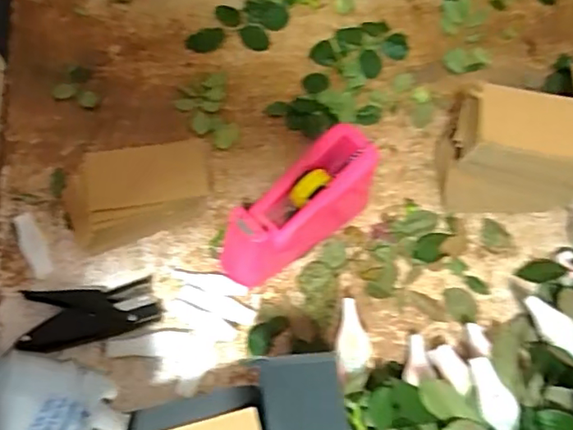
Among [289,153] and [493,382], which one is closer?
[493,382]

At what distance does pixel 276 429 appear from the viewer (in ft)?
1.484

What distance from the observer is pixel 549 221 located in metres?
0.724

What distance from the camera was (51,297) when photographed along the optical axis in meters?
0.627

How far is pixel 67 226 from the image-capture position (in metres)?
0.673

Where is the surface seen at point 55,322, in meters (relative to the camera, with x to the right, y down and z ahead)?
(-0.251, 0.117, 0.619)

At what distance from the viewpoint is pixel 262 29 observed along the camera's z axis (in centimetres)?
82.2

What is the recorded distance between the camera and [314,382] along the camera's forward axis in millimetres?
454

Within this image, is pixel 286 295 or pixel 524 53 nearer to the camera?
pixel 286 295

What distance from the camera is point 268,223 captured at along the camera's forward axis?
612mm

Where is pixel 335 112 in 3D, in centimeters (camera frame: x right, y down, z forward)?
(6.6, -13.7, 76.5)

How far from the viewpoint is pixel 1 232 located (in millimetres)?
664

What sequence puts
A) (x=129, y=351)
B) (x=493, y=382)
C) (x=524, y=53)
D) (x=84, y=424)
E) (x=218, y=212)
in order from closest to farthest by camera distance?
(x=84, y=424)
(x=493, y=382)
(x=129, y=351)
(x=218, y=212)
(x=524, y=53)

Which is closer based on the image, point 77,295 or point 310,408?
point 310,408

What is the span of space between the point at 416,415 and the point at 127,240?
37.5 centimetres

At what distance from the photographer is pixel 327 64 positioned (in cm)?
80.7

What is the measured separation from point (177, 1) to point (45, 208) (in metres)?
0.353

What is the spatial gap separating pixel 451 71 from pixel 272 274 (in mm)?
407

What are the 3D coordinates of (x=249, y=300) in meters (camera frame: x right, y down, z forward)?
(-0.042, 0.098, 0.650)

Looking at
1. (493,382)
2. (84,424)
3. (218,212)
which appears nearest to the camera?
(84,424)

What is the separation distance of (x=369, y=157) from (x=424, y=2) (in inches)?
14.59

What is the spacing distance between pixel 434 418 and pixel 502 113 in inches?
12.51

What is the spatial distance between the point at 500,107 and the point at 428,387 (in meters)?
0.297
